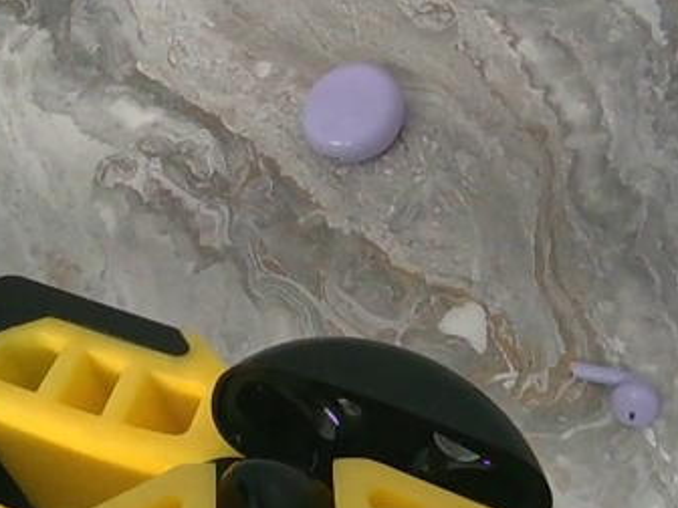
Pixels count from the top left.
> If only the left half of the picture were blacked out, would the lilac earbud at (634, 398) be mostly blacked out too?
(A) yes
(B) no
B
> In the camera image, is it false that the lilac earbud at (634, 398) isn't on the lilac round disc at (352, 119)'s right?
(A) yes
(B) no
A
